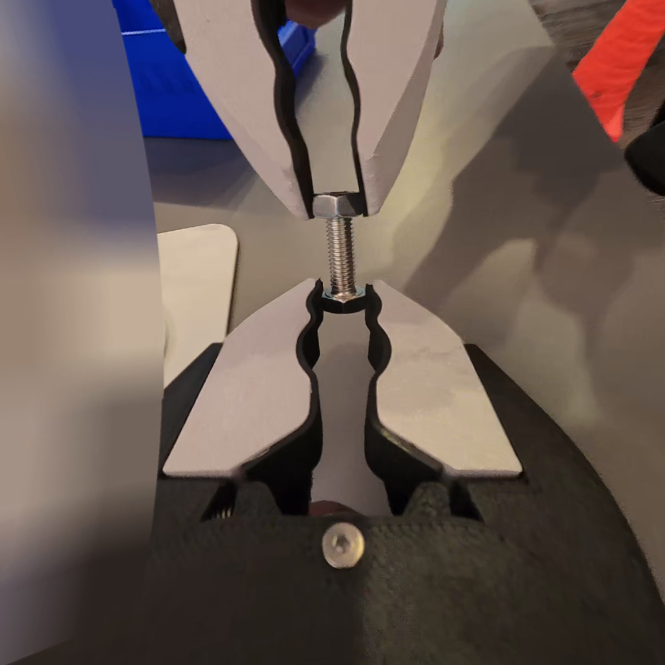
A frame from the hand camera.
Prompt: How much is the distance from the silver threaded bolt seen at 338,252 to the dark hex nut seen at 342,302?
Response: The distance is about 18 mm.

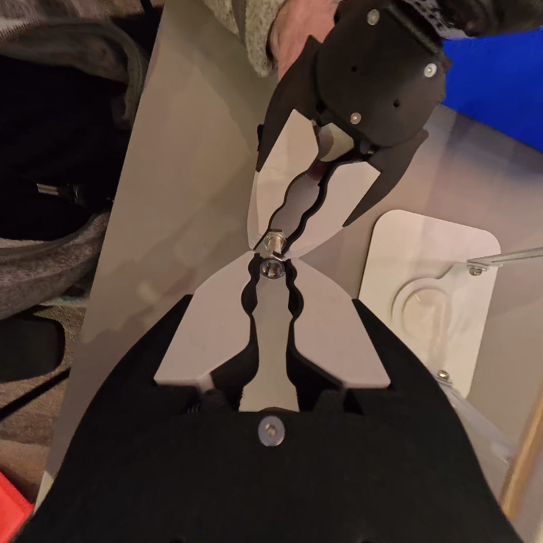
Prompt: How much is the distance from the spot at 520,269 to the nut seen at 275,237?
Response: The distance is about 340 mm.

